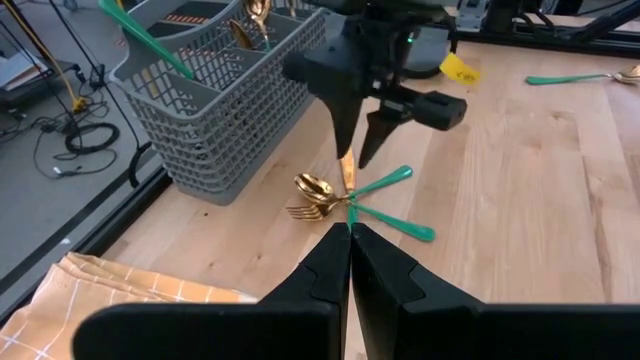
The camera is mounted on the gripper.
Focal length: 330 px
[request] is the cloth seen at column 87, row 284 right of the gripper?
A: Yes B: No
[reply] B
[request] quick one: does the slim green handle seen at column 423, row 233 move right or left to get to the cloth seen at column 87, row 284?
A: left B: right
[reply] A
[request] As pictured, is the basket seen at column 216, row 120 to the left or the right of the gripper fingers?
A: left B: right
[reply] A
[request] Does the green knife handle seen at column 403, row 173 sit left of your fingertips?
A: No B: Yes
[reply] A
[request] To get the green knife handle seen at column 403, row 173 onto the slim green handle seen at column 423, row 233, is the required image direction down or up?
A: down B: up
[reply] A
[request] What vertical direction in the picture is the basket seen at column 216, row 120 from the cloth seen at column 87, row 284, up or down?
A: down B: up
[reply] B
